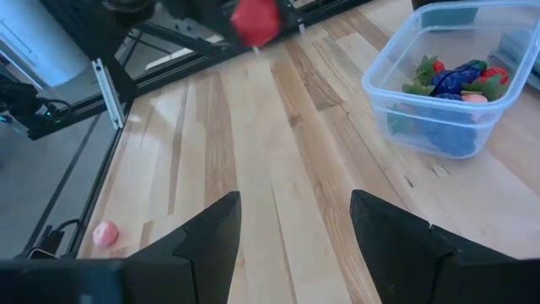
<question>What's the forward offset of the red strawberry at pixel (494, 71) from the fingertips along the tool axis? A rough figure will do. Write numbers in words.</question>
<answer>Two hundred twenty-two millimetres</answer>
<question>The red strawberry at pixel (494, 71): left or right of the hand?</question>
<answer>Right</answer>
